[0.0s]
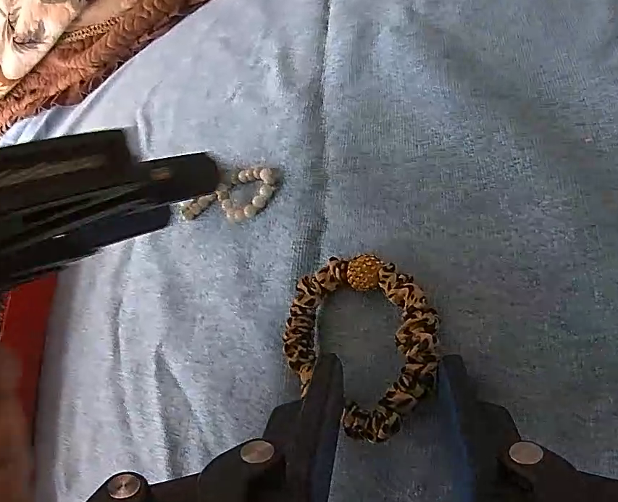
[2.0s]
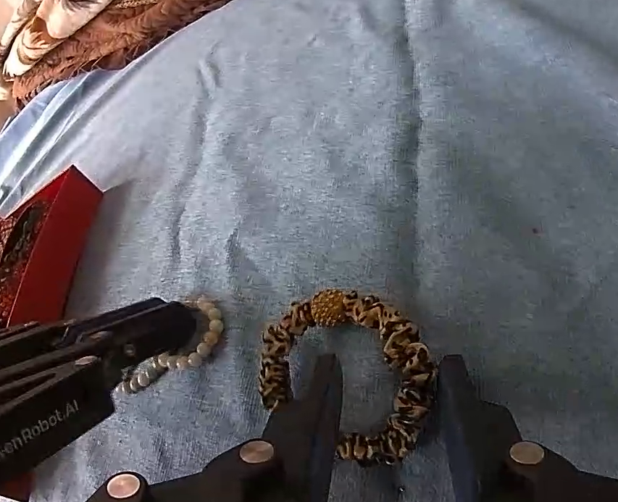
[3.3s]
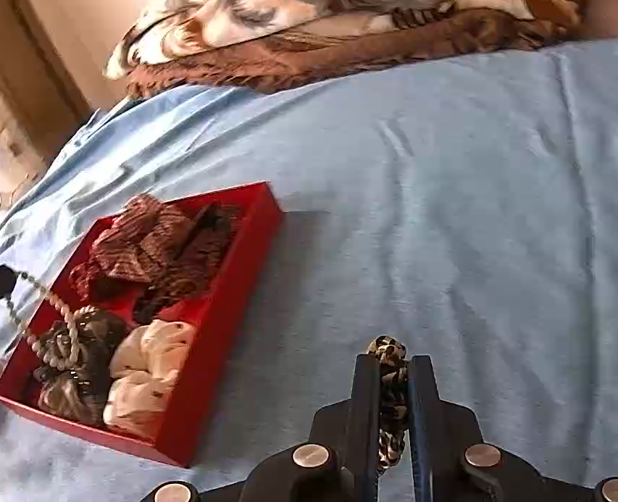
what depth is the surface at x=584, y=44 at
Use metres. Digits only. 0.416
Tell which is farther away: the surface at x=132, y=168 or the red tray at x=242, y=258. surface at x=132, y=168
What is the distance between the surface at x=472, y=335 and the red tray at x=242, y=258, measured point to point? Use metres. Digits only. 0.175
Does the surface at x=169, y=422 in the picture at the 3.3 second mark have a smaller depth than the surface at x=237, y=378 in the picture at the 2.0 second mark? No.
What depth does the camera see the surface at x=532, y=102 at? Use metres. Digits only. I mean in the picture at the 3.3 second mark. 0.363
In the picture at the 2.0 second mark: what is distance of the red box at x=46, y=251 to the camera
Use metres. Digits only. 0.265
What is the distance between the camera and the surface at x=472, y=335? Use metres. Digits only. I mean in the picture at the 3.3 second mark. 0.233
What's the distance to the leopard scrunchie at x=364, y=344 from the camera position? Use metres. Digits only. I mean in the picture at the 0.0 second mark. 0.141
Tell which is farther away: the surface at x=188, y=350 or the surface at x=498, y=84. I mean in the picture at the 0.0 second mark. surface at x=188, y=350
